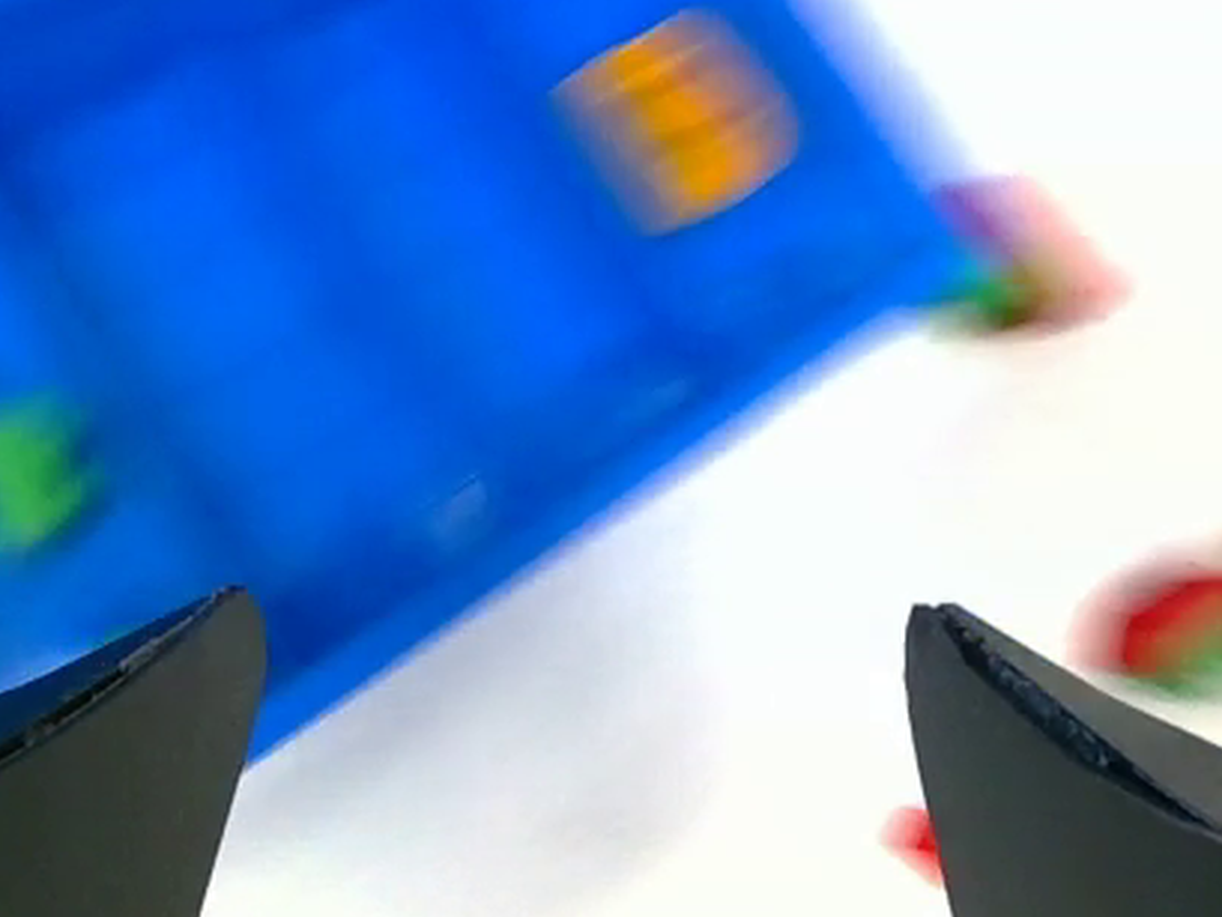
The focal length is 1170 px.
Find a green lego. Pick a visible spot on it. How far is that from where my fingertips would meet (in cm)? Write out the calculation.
Where the fingertips would meet: pixel (580, 621), depth ≈ 14.9 cm
Green lego: pixel (28, 476), depth ≈ 32.9 cm
Ahead = object depth − fingertip depth = 32.9 − 14.9 = 18.0 cm
Right of the fingertips ≈ -16.4 cm
Down from the fingertips ≈ -1.9 cm
Straight-line distance = √(ahead² + right² + down²) = √(18.0² + (-16.4)² + (-1.9)²) = 24.4 cm
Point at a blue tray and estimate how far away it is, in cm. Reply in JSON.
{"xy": [222, 168], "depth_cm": 37.4}
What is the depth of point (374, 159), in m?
0.395
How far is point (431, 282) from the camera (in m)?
0.393
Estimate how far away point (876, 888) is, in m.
0.414
